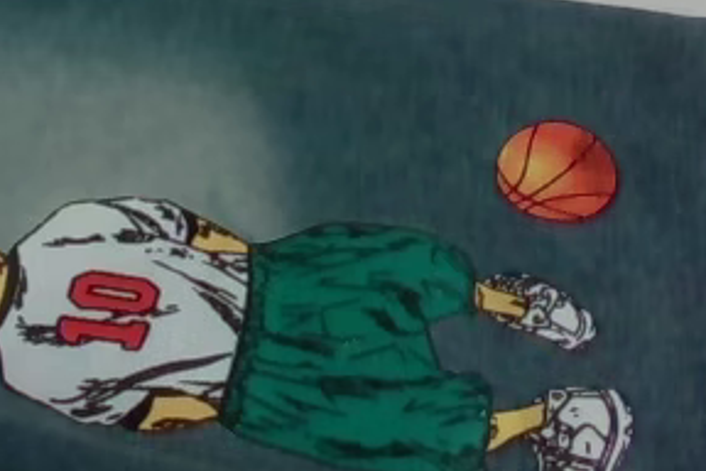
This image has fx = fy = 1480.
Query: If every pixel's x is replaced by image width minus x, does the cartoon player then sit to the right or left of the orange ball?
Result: right
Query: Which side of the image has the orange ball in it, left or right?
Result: right
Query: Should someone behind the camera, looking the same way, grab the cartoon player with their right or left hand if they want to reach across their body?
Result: right
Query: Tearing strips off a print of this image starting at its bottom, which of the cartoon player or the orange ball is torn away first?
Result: the cartoon player
